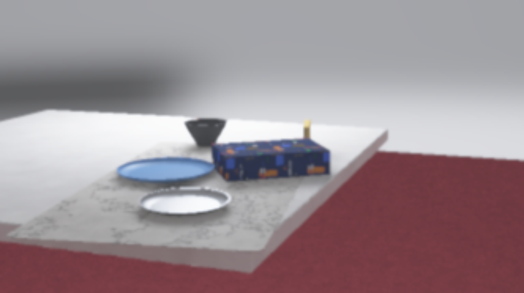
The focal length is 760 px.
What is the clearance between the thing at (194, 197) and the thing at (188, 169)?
6.0 cm

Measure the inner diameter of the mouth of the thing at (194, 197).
12.9 cm

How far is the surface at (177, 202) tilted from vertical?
89°

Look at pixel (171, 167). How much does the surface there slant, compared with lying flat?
2°

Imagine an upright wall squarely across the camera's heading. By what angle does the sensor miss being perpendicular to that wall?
78°

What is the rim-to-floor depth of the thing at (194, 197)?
1.0 cm

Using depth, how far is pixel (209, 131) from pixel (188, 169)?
18.7 cm

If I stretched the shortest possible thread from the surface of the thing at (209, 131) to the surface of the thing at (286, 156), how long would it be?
14.0 cm

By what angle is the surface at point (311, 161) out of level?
90°

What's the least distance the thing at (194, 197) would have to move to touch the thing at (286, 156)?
8.8 cm

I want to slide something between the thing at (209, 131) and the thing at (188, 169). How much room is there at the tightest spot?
12.7 cm

